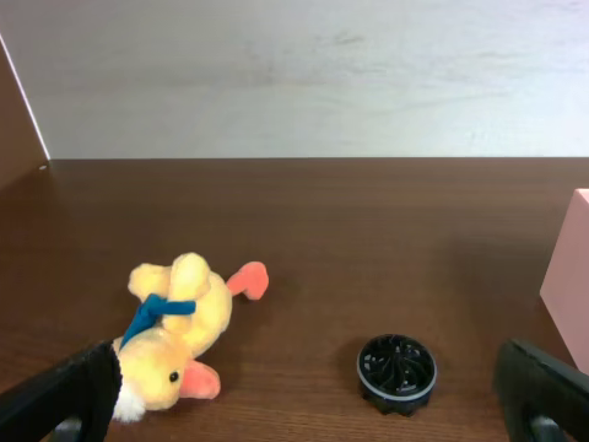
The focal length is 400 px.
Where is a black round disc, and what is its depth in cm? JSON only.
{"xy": [396, 371], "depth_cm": 26.2}
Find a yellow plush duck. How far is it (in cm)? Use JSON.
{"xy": [177, 325], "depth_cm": 27.0}
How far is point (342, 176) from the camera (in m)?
0.570
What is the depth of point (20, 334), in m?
0.341
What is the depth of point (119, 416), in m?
0.257
